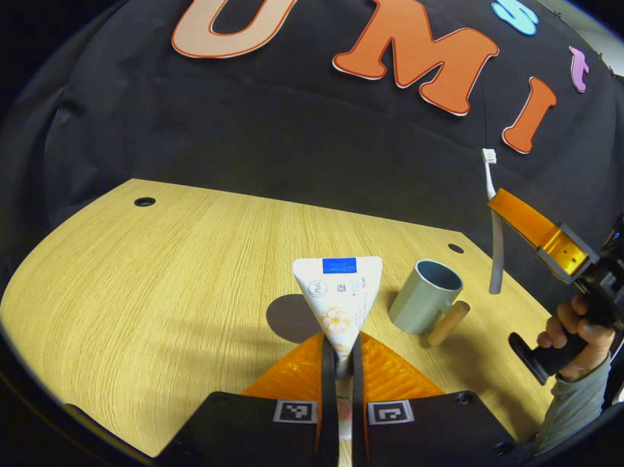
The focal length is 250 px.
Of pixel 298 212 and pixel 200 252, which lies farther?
pixel 298 212

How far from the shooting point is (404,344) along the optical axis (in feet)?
0.924

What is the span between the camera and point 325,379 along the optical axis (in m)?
0.080

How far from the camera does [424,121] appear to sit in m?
0.533

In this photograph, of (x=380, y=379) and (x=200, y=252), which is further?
(x=200, y=252)

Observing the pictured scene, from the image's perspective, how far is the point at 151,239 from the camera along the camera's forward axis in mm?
354

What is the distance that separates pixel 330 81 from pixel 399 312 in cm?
56.4

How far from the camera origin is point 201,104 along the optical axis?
490mm

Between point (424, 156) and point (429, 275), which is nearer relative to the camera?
point (429, 275)

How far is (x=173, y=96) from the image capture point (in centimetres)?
46.0

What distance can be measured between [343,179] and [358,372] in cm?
62.4

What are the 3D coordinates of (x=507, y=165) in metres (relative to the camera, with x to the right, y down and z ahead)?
(0.657, -0.268, 0.601)

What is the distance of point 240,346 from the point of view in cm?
23.6

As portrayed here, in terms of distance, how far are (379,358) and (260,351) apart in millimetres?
187

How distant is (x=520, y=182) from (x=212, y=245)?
99.8 centimetres

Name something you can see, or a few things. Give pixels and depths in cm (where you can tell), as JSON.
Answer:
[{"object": "cup", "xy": [424, 295]}, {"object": "light wood-grain desktop", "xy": [159, 293], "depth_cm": 26.0}, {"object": "toothpaste", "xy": [340, 298], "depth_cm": 10.9}]

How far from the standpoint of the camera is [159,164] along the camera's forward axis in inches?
23.06

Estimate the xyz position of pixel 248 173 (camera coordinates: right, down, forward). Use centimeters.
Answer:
(-17.8, -18.5, 63.2)
